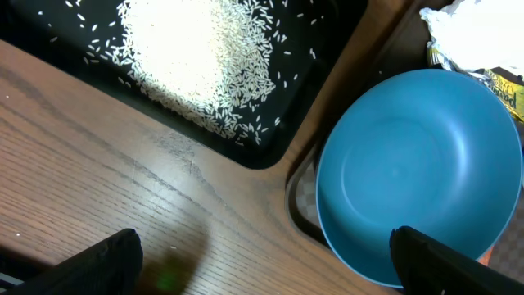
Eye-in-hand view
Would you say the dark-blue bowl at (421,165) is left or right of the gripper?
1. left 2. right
2. right

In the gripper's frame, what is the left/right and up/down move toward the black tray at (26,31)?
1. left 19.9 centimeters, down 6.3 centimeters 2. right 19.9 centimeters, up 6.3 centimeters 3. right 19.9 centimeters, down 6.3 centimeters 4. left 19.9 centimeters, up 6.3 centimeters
4. left 19.9 centimeters, up 6.3 centimeters

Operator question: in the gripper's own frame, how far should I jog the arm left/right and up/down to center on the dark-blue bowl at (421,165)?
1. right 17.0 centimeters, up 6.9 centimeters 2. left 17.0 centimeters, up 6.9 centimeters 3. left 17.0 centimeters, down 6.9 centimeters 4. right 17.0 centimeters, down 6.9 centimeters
4. right 17.0 centimeters, down 6.9 centimeters

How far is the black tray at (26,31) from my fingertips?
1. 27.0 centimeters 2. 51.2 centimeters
1. 27.0 centimeters

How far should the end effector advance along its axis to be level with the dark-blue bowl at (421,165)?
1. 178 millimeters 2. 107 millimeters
1. 178 millimeters

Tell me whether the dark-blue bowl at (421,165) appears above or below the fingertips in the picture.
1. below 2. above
2. above

